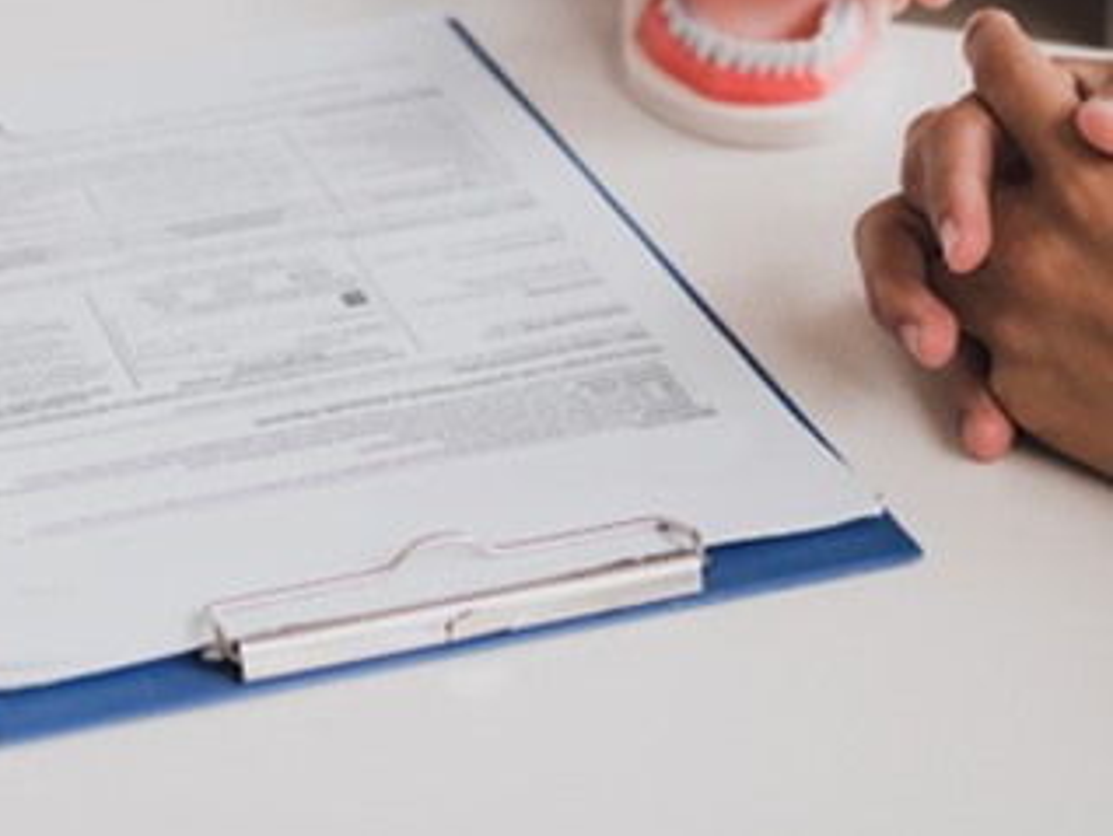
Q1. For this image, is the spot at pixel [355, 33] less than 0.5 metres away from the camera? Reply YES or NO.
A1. NO

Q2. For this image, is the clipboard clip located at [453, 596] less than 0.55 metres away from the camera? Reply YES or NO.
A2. NO

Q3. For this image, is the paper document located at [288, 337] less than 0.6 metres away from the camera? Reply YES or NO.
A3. NO

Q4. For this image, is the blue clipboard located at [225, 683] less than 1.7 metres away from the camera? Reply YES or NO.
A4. YES

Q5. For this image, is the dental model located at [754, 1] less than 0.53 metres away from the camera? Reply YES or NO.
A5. NO

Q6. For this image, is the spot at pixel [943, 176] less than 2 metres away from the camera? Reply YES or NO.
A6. YES

